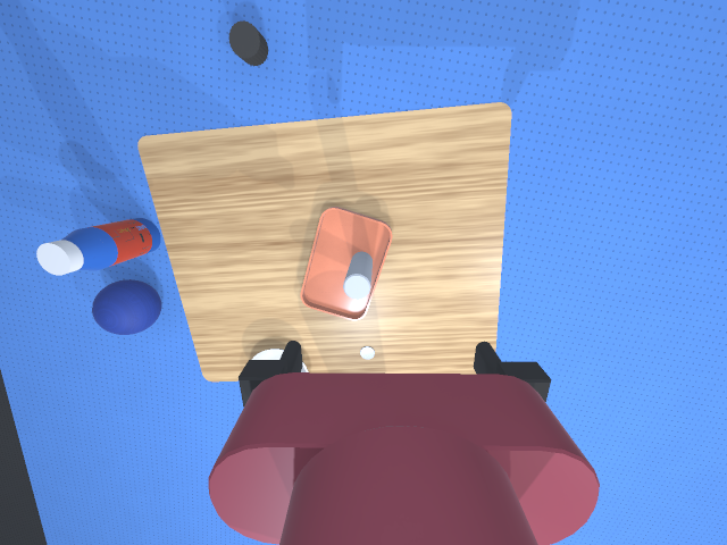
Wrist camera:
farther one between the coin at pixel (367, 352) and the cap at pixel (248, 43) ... The coin.
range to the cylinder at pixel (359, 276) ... 283 mm.
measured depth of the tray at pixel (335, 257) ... 367 mm.
